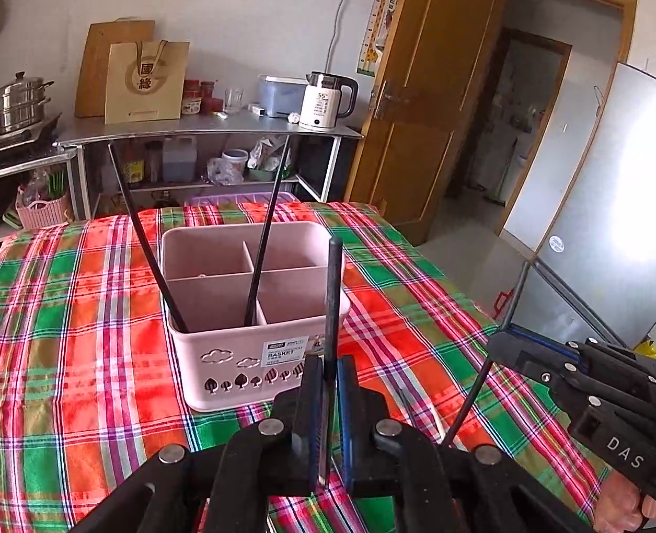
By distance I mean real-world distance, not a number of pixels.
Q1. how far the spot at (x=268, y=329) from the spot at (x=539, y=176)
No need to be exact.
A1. ~116 in

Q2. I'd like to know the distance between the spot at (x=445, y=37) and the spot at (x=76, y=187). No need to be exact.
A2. Approximately 66 in.

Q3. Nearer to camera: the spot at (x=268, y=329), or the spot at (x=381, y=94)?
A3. Pretty sure it's the spot at (x=268, y=329).

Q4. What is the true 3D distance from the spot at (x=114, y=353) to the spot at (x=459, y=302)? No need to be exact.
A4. My estimate is 19 in.

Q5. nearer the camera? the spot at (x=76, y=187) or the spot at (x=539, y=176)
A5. The spot at (x=76, y=187), it seems.

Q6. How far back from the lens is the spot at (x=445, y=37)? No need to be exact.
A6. 46 in, roughly.

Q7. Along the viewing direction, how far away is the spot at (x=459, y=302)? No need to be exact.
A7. 19 in.

